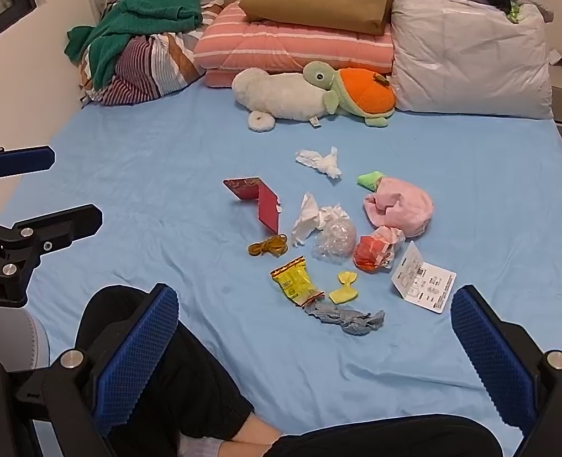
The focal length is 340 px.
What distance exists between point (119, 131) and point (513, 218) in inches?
44.48

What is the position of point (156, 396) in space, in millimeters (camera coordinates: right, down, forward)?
(-175, 234, 409)

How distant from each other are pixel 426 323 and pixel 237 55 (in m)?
0.83

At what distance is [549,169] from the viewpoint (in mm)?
631

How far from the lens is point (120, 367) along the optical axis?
0.269 ft

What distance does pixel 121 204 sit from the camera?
78.5 centimetres

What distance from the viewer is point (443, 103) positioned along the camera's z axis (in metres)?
0.76

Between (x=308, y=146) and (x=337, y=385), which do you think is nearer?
(x=337, y=385)

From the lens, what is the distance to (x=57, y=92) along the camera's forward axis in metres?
1.06

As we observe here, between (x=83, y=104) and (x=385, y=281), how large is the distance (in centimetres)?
133.0

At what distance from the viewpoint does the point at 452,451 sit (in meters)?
0.26

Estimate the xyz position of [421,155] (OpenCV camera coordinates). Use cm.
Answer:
(32.4, -16.6, 72.5)

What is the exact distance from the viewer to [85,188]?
0.85 meters

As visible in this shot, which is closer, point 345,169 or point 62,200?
point 345,169

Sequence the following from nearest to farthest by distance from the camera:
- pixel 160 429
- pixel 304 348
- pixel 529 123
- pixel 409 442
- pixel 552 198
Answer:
pixel 409 442 → pixel 160 429 → pixel 304 348 → pixel 552 198 → pixel 529 123

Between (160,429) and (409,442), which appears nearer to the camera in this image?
(409,442)

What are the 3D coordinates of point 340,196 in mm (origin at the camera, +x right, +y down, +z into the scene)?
(122, -65, 691)

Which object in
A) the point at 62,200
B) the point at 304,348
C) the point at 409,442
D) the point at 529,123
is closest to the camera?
the point at 409,442

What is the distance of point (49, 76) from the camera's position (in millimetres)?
1000

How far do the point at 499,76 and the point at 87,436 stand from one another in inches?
37.30

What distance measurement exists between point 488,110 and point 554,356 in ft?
2.95

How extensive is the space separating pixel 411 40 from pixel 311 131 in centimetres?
35.1

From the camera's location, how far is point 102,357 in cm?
8.1
